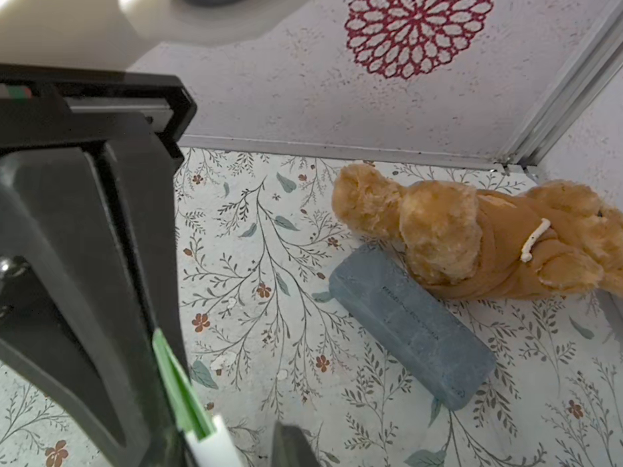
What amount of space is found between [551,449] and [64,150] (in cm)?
51.9

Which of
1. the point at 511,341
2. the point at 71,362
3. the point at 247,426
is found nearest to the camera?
the point at 71,362

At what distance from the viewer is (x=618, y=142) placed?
628mm

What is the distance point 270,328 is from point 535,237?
0.266m

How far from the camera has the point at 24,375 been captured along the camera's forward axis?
11.2 centimetres

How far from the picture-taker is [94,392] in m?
0.114

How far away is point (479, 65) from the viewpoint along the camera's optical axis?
0.635 metres

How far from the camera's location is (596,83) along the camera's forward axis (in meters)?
0.647

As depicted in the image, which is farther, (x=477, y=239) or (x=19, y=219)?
(x=477, y=239)

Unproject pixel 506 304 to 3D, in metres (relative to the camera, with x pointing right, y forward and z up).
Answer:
(0.213, 0.565, -0.072)

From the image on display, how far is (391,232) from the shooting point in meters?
0.504

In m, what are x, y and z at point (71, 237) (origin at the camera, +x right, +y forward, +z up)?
(-0.051, 0.088, -0.001)

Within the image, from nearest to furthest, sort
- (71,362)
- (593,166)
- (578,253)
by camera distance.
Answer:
(71,362), (578,253), (593,166)

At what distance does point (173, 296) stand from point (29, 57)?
64 millimetres

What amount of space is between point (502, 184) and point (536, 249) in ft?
0.762

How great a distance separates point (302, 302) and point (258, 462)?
155 mm

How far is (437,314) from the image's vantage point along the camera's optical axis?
49.1 cm

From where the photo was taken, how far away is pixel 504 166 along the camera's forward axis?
730mm

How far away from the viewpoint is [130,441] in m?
0.100

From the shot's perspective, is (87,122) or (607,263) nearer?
(87,122)

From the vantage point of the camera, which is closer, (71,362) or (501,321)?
(71,362)

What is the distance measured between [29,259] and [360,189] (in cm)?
41.5

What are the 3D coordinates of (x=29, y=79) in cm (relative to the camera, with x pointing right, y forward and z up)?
(-6.8, 9.6, 3.5)
